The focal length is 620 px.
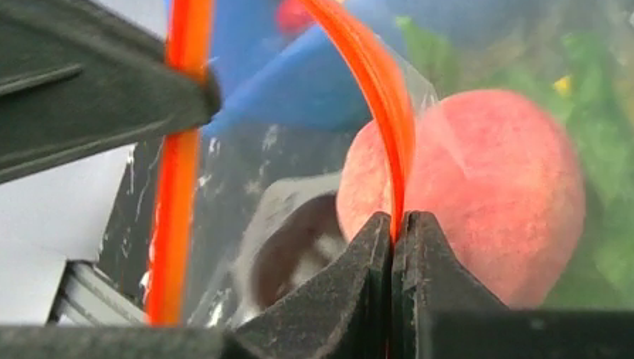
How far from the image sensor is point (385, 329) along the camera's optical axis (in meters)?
0.081

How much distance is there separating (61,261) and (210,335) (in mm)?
838

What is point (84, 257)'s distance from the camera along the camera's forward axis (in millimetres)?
816

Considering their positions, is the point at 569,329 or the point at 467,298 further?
the point at 467,298

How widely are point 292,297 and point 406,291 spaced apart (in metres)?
0.017

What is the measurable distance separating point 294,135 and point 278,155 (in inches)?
1.03

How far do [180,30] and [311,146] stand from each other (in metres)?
0.375

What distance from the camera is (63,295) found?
2.714 ft

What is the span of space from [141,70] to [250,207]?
424 mm

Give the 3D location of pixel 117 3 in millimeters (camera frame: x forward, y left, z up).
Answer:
(770, 231, 209)

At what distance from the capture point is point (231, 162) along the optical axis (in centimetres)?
62.8

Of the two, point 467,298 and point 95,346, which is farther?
point 467,298

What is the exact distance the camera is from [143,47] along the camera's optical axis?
18.2cm

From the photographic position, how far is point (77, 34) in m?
0.175

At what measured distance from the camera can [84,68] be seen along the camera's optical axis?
0.179m

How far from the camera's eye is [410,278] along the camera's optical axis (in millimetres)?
98

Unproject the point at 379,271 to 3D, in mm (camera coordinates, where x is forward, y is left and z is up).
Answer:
(107, -11, -16)

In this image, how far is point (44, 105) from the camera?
185mm

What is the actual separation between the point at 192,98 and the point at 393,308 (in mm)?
111

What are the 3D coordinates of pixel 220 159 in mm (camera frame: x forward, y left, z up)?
(640, 92, 20)
